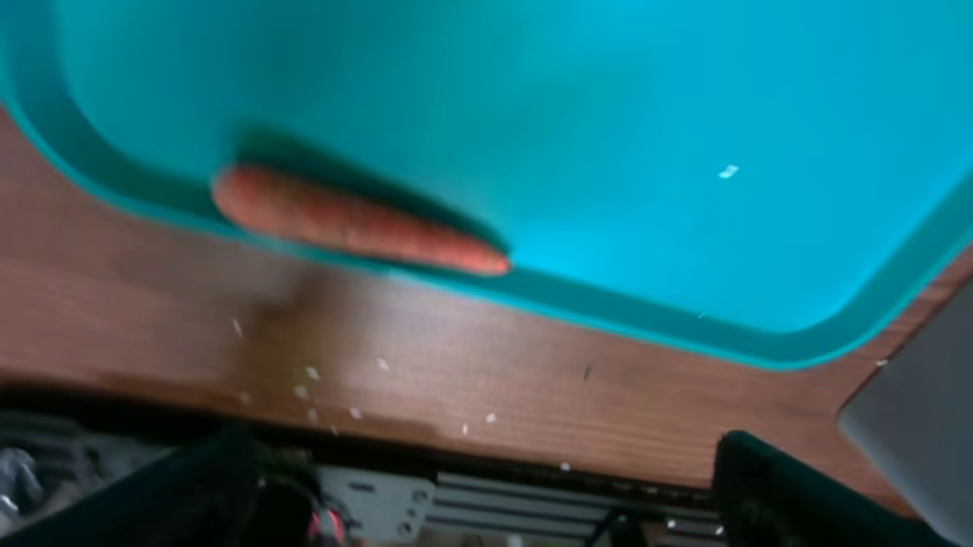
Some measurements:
The span of the carrot along its longest direction is 128 mm.
The span of the carrot from edge to edge is 23 mm.
